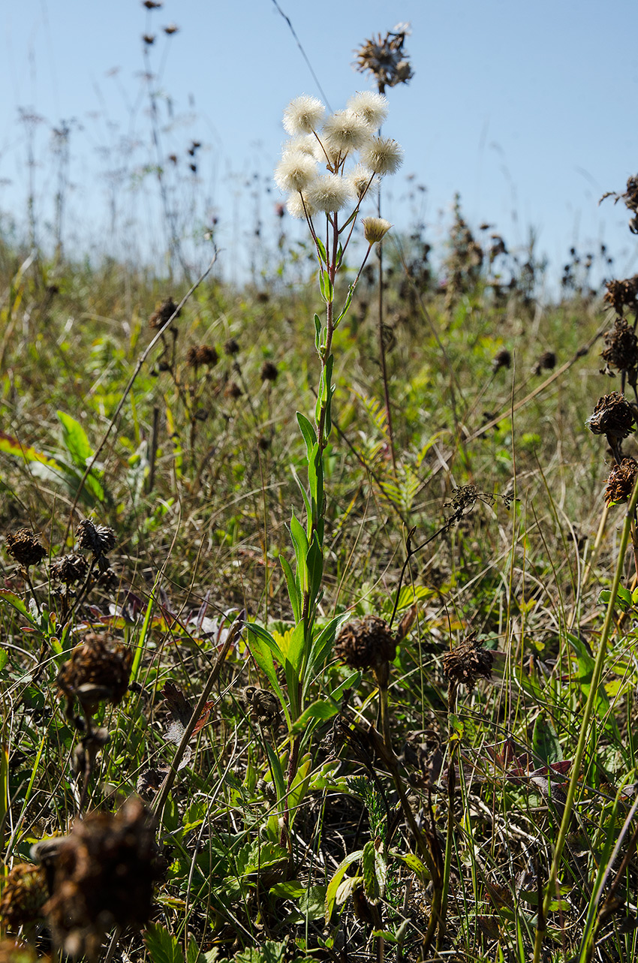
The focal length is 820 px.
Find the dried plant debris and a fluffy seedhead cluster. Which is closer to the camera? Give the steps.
Dried plant debris: at (467, 663), depth ~ 36.6 cm
Fluffy seedhead cluster: at (336, 157), depth ~ 41.7 cm
Depths: 36.6 < 41.7
Answer: dried plant debris
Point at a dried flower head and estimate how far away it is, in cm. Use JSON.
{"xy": [96, 672], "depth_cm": 27.7}
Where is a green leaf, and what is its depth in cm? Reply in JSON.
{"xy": [338, 882], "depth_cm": 37.1}
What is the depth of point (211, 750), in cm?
47.5
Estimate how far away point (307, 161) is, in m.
0.410
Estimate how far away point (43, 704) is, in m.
0.439
